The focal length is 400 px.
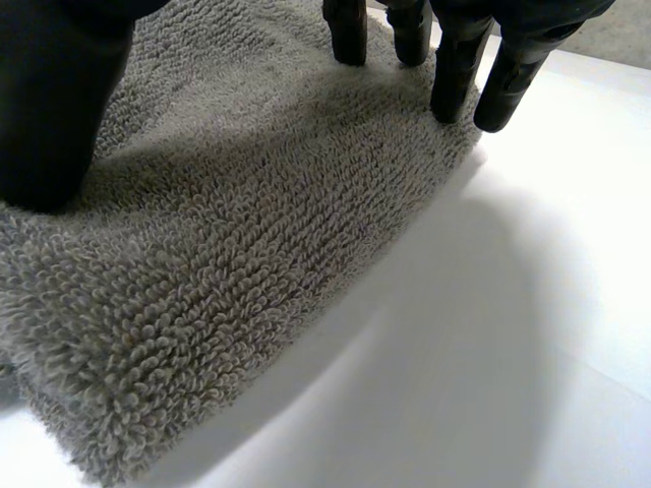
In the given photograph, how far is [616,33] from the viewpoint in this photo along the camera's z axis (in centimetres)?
49.6

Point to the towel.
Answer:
[254,225]
